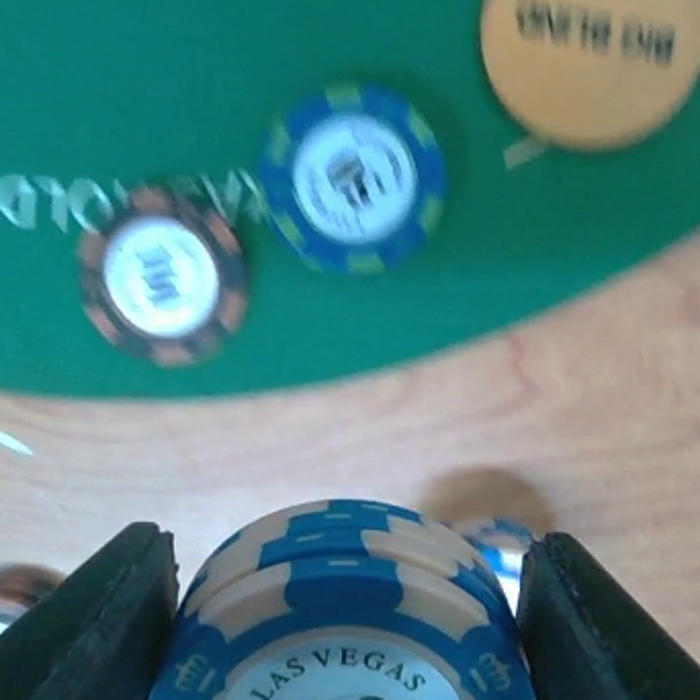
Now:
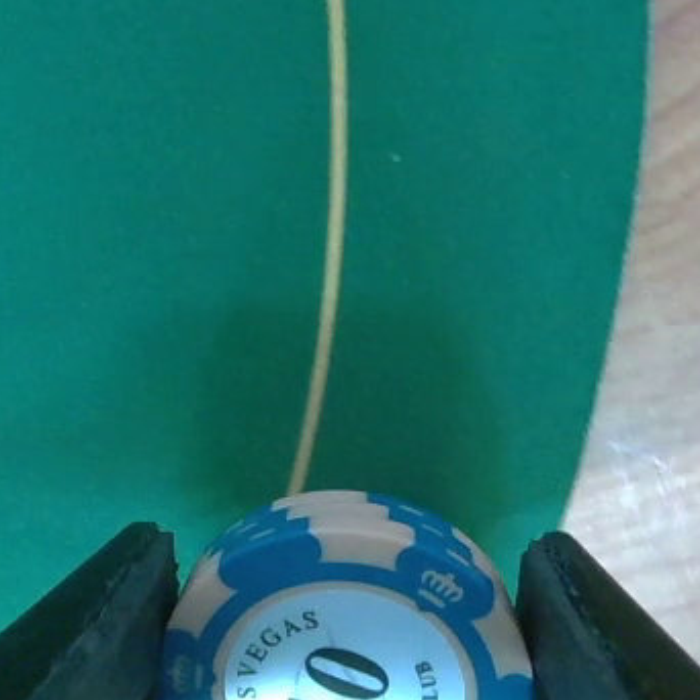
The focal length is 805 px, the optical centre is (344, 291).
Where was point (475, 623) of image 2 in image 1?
moved
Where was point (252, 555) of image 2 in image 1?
moved
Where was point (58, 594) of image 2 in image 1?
on the gripper
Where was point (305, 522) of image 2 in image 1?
moved
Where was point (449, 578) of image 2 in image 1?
moved
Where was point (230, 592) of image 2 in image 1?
moved
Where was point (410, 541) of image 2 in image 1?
moved
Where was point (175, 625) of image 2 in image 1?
on the gripper
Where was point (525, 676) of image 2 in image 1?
on the gripper
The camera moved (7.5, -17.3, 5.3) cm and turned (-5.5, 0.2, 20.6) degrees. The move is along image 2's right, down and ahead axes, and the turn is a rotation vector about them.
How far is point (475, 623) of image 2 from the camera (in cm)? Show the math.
In image 1: it moved, so can't triangulate
Depth ≈ 8.0 cm
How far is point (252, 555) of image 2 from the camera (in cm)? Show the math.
In image 1: it moved, so can't triangulate
Depth ≈ 8.0 cm
